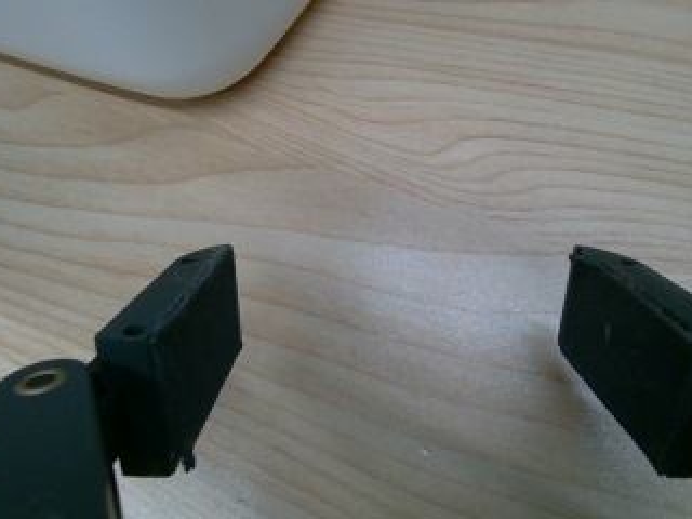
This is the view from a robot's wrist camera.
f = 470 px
What's the range from the camera to the spot at (455, 258)? Reply in plain English.
It's roughly 12.3 cm from the lens.
Checking: how far is the spot at (478, 238) from my camera right now? Reply in plain English.
About 12.5 cm from the camera.
Need depth of the bin located at (120, 42) from the camera. Reply in plain English.
It's roughly 13.1 cm from the lens.
camera to the spot at (323, 483) distance pls
Reply in plain English.
About 10.4 cm.
what is distance of the spot at (615, 158) to the camera
Reply in plain English.
Roughly 12.9 cm.
What's the camera depth reading for the spot at (574, 420)? Reply in plain English.
The spot at (574, 420) sits about 10.1 cm away.
